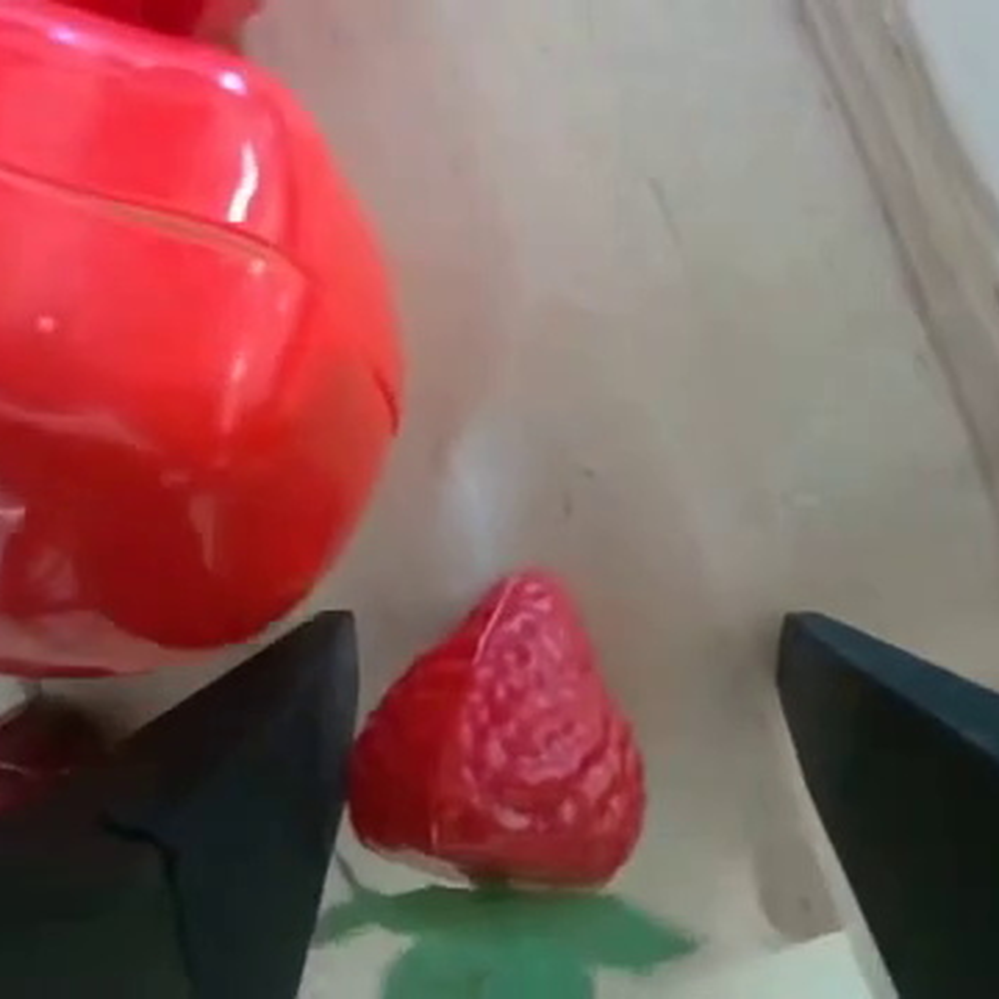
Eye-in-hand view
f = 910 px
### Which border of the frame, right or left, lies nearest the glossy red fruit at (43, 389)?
left

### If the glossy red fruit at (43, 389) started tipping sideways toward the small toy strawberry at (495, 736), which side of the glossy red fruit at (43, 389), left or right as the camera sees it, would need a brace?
right

